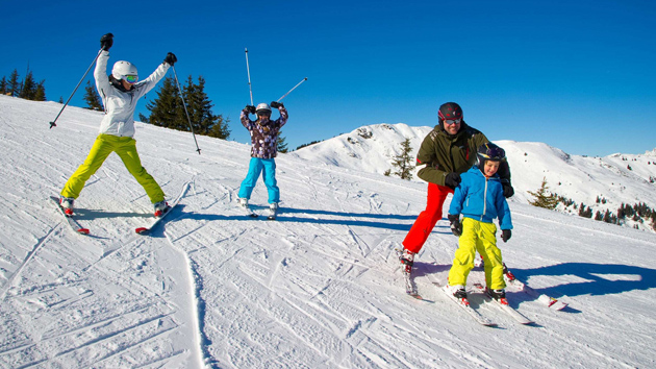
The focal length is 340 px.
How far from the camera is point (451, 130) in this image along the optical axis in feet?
13.0

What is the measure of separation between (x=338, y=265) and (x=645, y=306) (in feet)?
12.1

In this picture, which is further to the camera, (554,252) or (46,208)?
(554,252)

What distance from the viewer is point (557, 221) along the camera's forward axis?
8164mm

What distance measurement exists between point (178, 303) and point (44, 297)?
3.30ft

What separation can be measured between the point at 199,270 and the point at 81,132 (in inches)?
406

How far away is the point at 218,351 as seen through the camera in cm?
230

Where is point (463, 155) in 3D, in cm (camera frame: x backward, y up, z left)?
(-405, 35, -164)

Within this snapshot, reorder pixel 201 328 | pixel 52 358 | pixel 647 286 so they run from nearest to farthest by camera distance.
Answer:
pixel 52 358 < pixel 201 328 < pixel 647 286

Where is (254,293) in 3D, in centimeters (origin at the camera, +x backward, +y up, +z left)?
(-320, -104, 70)

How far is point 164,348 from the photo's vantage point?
7.46 feet

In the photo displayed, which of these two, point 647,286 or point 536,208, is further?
point 536,208

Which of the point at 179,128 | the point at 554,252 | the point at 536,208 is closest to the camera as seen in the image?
the point at 554,252

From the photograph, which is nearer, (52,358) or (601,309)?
(52,358)

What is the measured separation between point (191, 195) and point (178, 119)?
30.7 meters

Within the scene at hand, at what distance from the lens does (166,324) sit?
2.54 m

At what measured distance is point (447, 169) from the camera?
13.4 ft

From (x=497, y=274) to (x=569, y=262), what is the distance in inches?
112

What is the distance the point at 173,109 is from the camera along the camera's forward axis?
34562 millimetres

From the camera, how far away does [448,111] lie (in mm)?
3908

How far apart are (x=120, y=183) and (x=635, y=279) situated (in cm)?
852

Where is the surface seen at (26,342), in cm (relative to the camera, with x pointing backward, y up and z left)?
(-215, -101, 193)

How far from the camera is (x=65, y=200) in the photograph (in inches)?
169
